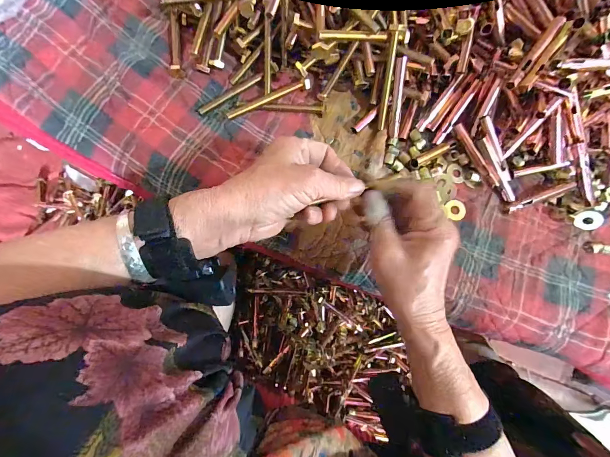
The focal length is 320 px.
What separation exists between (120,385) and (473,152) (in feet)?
1.29

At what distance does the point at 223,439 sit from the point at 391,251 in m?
0.17

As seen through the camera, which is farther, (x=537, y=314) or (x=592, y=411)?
(x=592, y=411)

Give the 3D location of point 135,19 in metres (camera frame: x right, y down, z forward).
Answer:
(-0.198, -0.245, 0.365)

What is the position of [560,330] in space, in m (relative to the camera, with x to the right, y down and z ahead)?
(0.292, 0.117, 0.365)

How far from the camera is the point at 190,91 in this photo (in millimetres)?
360

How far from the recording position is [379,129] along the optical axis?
377 mm

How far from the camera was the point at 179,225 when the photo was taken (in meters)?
0.22

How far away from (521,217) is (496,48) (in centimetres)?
19.4

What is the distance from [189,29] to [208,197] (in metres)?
0.27

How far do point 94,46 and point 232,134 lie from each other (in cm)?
18.3

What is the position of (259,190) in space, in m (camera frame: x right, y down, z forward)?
(-0.034, -0.028, 0.233)

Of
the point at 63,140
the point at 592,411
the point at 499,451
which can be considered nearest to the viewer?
the point at 499,451

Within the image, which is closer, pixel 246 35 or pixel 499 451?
pixel 499 451

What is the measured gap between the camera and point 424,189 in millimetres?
253

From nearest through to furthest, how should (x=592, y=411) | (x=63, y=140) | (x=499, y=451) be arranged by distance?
(x=499, y=451), (x=63, y=140), (x=592, y=411)

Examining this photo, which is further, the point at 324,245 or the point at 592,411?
the point at 592,411

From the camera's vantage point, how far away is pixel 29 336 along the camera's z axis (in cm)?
11.7

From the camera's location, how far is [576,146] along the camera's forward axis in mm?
363

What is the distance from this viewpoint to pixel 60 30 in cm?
35.6

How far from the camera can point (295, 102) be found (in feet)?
1.26

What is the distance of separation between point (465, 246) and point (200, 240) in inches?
11.65

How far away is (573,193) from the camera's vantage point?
384 millimetres
